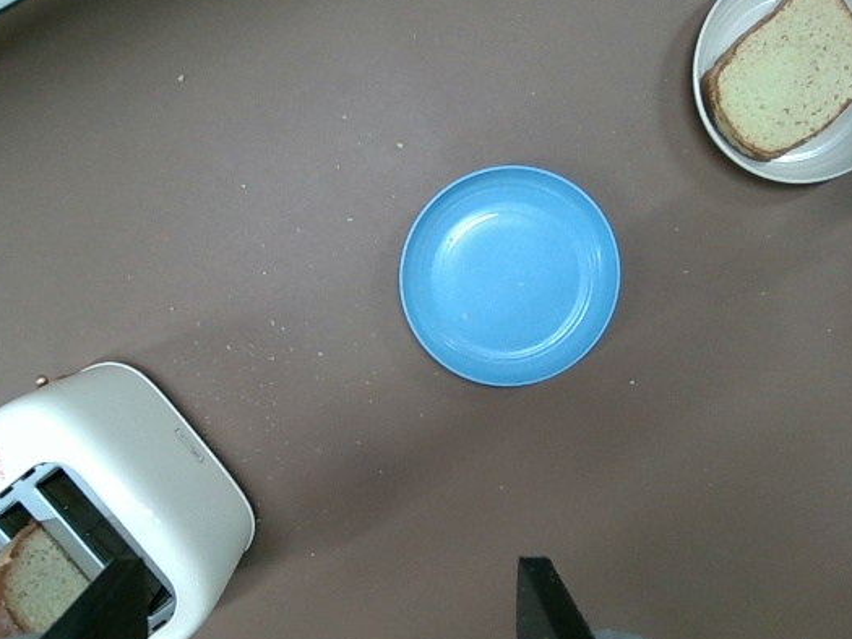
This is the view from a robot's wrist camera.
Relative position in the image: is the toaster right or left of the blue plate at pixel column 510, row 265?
left
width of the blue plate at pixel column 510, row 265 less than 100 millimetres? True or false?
False.
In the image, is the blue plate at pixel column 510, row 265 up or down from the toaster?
up
